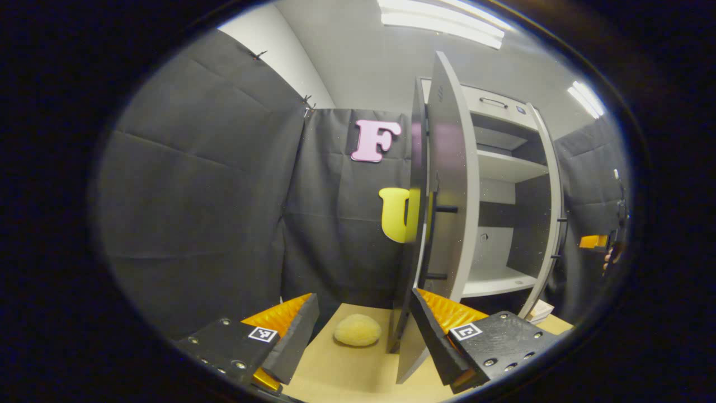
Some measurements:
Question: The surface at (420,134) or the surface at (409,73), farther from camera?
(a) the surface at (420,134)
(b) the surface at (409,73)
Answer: (b) the surface at (409,73)

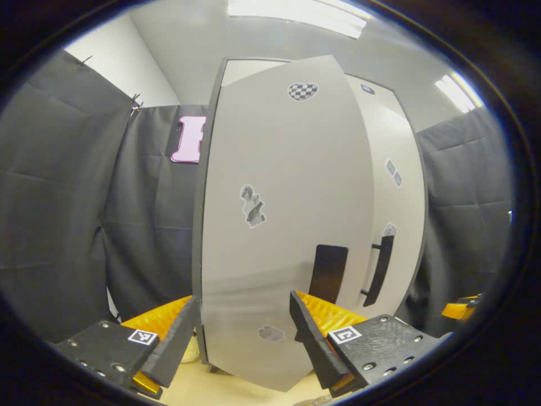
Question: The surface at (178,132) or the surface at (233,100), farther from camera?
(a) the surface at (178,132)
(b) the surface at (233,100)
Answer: (a) the surface at (178,132)

